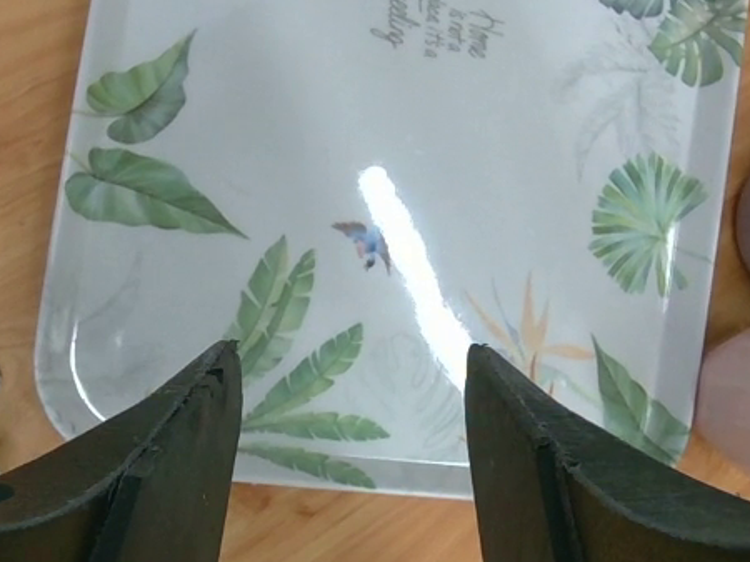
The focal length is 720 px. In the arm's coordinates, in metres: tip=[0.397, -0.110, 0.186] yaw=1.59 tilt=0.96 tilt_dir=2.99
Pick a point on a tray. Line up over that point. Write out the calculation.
Tray: pixel (405, 92)
Where the gripper would land: (258, 330)
Gap right in the picture ≈ 0.065 m
Gap up in the picture ≈ 0.110 m
Picture right, in the arm's axes = (cos(yaw), sin(yaw)) = (cos(1.59), sin(1.59)) = (-0.019, 1.000)
Picture up, in the arm's axes = (-sin(yaw), cos(yaw)) = (-1.000, -0.019)
Move = gap right · picture right + gap up · picture up = 0.065 · (-0.019, 1.000) + 0.110 · (-1.000, -0.019) = (-0.111, 0.063) m
Target = tip + move = (0.397, -0.110) + (-0.111, 0.063) = (0.286, -0.047) m
Distance to move = √((-0.111)² + 0.063²) = 0.128 m
Lined up to begin with (within 0.02 m)? 0.128 ≥ 0.02, so no
